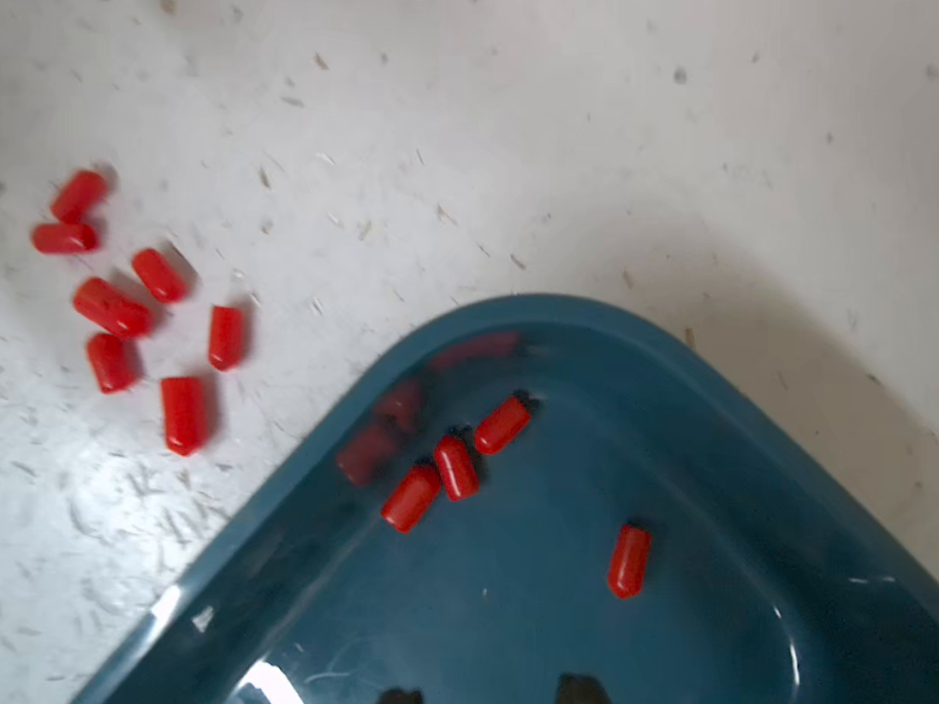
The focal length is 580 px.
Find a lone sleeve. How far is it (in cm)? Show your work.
Location: (627, 562)
Edge pixels: (620, 598), (637, 528)
Apparent span = sqrt((637 - 620)^2 + (598 - 528)^2) = 72 px
Actual span ≈ 2.1 cm
Depth = focal length * actual span / apparent span = 580 * 2.1 / 72 = 16.9 cm
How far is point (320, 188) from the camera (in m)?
0.189
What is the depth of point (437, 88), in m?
0.190
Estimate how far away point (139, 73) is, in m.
0.191
